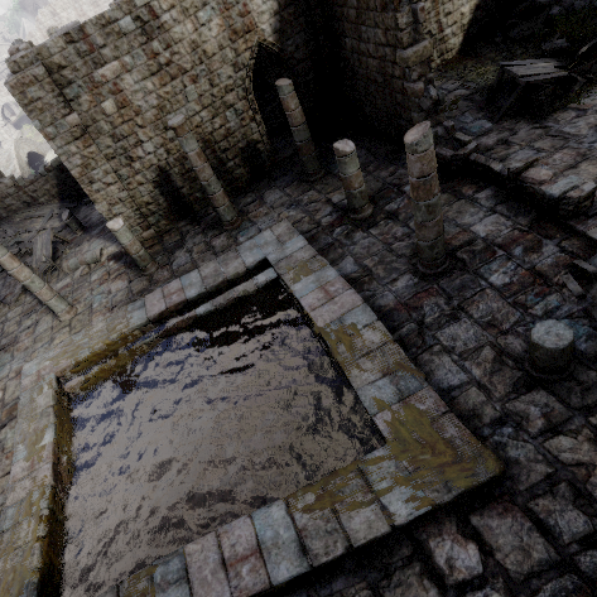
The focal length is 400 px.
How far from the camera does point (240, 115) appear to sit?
1588 centimetres

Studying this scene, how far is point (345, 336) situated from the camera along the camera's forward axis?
9.00m

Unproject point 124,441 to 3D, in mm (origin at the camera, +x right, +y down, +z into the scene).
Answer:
(-4505, 3702, 9815)

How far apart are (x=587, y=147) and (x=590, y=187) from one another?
2924mm

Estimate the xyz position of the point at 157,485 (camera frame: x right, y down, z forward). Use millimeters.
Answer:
(-3188, 4219, 8518)

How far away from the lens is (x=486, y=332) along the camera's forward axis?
27.3 feet

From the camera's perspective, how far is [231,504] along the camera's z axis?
25.0 ft

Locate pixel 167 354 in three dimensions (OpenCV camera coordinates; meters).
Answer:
(-3.89, 1.67, 11.52)

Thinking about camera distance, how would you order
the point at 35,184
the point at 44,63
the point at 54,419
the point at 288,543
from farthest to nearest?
the point at 35,184 → the point at 44,63 → the point at 54,419 → the point at 288,543

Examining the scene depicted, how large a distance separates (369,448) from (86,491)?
6.94 m

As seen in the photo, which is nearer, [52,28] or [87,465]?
[87,465]

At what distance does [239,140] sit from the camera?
16338mm

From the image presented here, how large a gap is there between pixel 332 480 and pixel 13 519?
757cm

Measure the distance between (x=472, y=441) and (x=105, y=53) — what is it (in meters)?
15.1

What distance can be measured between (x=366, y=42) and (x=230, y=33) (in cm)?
469

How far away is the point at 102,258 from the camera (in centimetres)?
1671

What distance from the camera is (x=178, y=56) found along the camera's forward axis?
14.1 metres

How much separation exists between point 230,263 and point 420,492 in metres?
8.70

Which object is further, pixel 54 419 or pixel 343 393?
pixel 54 419

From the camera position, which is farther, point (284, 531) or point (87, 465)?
point (87, 465)

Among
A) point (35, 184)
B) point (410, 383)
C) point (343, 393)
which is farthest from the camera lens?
point (35, 184)

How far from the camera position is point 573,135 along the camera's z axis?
1191cm

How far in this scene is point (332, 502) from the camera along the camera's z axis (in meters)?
6.49
